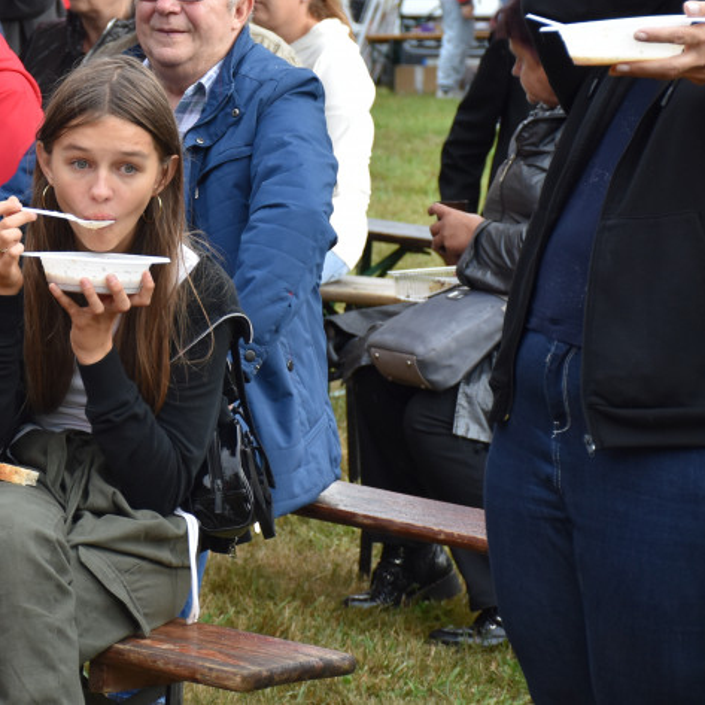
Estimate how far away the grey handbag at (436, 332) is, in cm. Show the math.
Endpoints: (384, 377), (504, 298)
True size ~ 37.4 cm
Size in the image = sqrt((504 - 384)**2 + (377 - 298)**2) = 144 px
Focal length ~ 3100 px
Depth = focal length * true size / size in the image = 3100 * 37.4 / 144 = 805.1 cm
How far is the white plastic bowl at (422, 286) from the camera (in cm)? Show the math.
Endpoints: (394, 287), (458, 282)
True size ~ 20.6 cm
Size in the image = sqrt((458 - 394)**2 + (287 - 282)**2) = 64 px
Depth = focal length * true size / size in the image = 3100 * 20.6 / 64 = 997.8 cm
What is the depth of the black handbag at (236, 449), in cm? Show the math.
Endpoints: (229, 359), (274, 535)
True size ~ 33.4 cm
Size in the image = sqrt((274 - 229)**2 + (535 - 359)**2) = 182 px
Depth = focal length * true size / size in the image = 3100 * 33.4 / 182 = 568.9 cm
